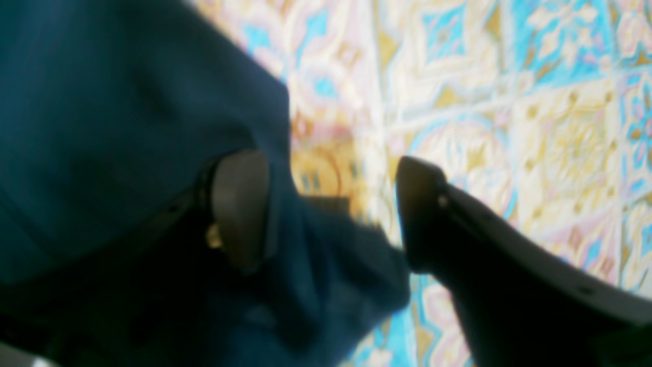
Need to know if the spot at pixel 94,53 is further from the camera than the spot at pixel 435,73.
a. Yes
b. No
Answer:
b.
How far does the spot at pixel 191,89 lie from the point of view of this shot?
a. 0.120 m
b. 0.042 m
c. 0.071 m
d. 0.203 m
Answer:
a.
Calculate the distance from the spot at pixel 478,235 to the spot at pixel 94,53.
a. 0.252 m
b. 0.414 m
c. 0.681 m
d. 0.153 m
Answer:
d.
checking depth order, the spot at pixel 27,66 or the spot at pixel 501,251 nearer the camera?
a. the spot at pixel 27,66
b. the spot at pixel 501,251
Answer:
b.
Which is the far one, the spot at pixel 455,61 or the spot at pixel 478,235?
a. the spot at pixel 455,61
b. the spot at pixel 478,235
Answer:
a.
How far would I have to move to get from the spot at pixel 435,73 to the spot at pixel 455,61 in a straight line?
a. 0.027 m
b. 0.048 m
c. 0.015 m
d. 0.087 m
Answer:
c.
